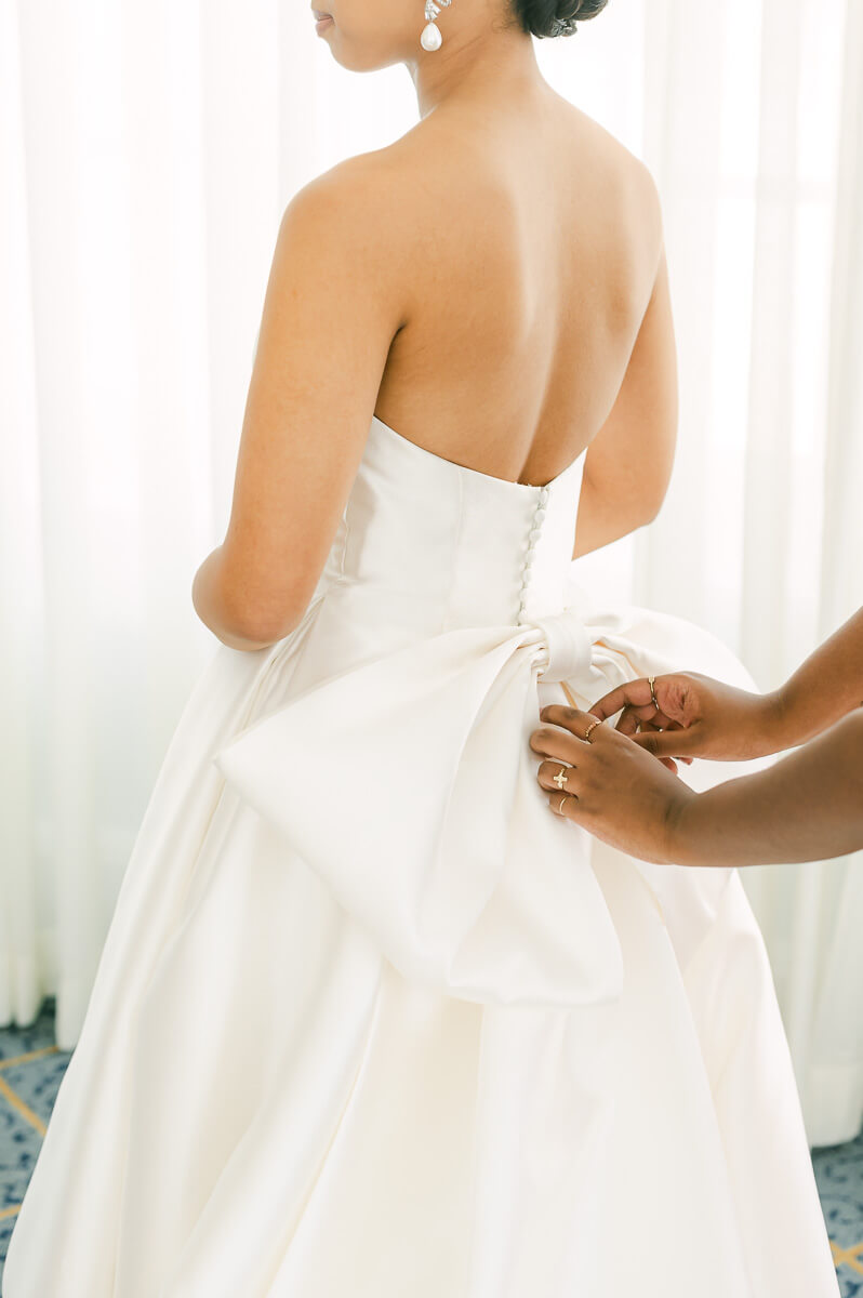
For this image, determine the depth of the large satin bow. [m] Tell me briefly.
=> Close to 1.30m.
